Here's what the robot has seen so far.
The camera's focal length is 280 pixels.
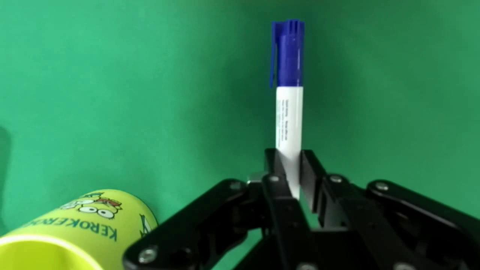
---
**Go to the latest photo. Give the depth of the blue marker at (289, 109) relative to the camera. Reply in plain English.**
Its depth is about 16.2 centimeters.

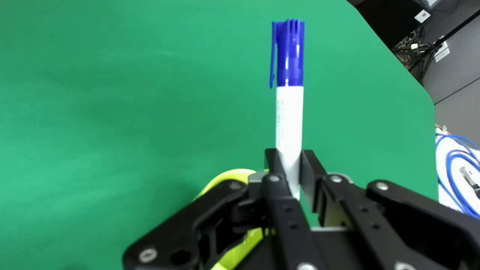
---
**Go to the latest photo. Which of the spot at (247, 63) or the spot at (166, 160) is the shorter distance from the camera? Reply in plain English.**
The spot at (166, 160) is in front.

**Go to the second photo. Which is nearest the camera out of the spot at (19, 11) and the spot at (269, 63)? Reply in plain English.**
The spot at (19, 11), it seems.

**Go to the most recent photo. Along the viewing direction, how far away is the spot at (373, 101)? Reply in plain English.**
The camera is 56.2 centimeters from the spot at (373, 101).

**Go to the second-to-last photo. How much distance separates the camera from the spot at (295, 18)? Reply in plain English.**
That's 22.7 centimeters.

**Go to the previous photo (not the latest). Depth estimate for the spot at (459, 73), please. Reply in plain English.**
Roughly 23.9 centimeters from the viewpoint.

